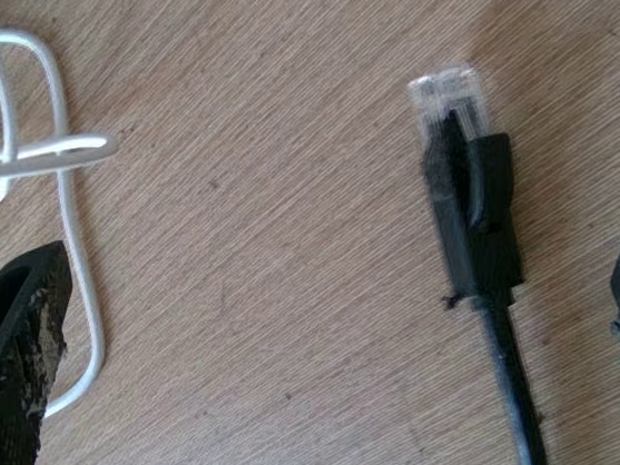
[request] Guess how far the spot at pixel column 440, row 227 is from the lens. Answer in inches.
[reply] 5.2
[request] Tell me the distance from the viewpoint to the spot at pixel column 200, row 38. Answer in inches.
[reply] 6.3
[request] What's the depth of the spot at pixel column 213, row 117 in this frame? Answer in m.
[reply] 0.162
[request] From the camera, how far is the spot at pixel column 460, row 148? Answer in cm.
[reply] 13.1
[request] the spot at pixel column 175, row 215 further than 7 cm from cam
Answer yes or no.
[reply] Yes
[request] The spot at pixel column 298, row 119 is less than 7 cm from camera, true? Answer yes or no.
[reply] No
